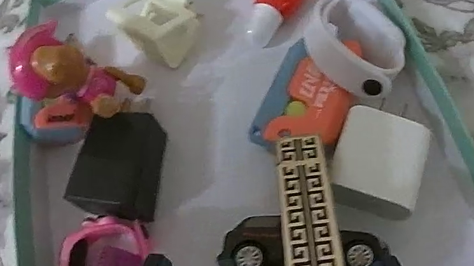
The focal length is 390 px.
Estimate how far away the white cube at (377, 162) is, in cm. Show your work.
Actual size ≈ 4.1 cm
Endpoints: (335, 150), (422, 175)
Size in pixels = √((422 − 335)² + (175 − 150)²) = 91 px
Depth = focal length × actual size ÷ size in pixels = 390 × 4.1 ÷ 91 = 17.6 cm
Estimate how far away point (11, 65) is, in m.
0.158
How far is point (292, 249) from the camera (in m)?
0.136
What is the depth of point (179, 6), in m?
0.221
